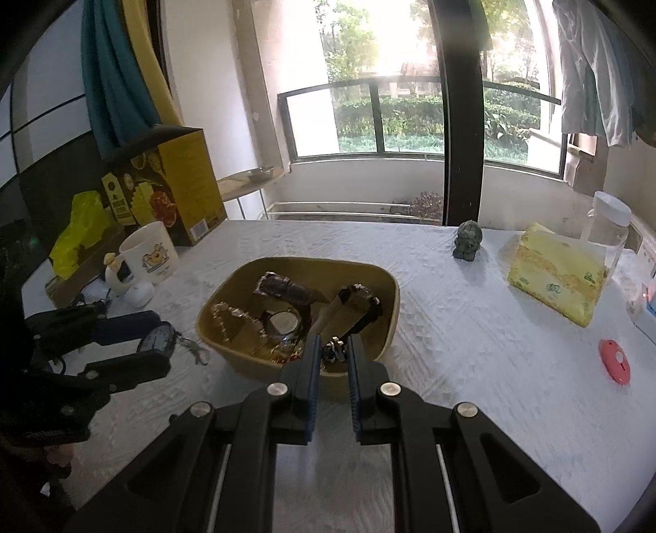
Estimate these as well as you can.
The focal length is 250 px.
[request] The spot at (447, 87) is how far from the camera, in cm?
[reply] 31.7 cm
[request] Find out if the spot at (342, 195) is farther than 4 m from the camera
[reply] no
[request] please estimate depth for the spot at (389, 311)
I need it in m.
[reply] 0.210 m
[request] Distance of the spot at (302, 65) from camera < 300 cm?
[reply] yes
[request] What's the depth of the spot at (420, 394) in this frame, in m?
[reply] 0.172 m
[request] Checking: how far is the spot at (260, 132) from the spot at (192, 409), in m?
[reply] 2.151 m
